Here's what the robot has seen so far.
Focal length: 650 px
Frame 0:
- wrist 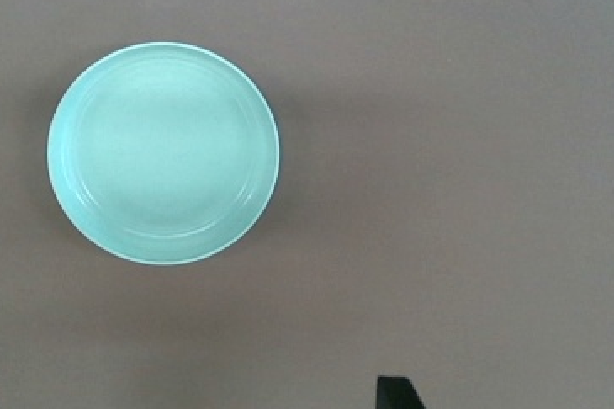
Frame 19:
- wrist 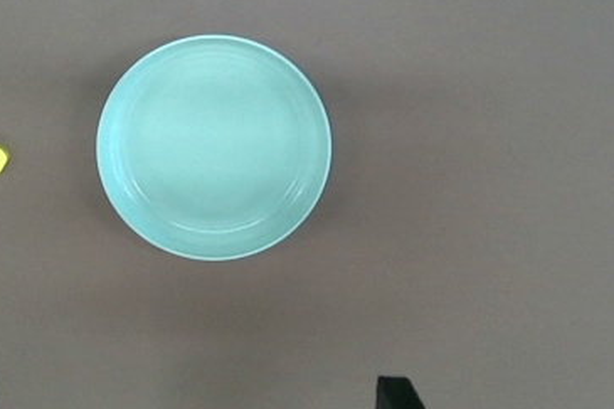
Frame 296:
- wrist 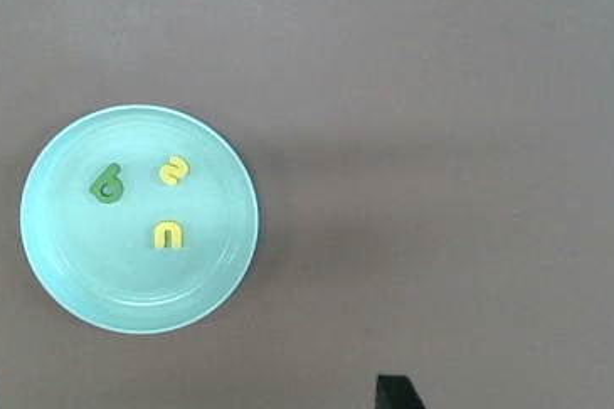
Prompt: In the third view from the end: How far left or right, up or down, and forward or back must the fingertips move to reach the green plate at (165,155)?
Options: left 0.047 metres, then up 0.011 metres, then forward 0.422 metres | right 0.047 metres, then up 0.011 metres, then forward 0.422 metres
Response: left 0.047 metres, then up 0.011 metres, then forward 0.422 metres

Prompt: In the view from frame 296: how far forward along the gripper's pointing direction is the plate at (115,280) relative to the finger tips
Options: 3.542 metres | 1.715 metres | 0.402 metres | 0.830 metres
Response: 0.402 metres

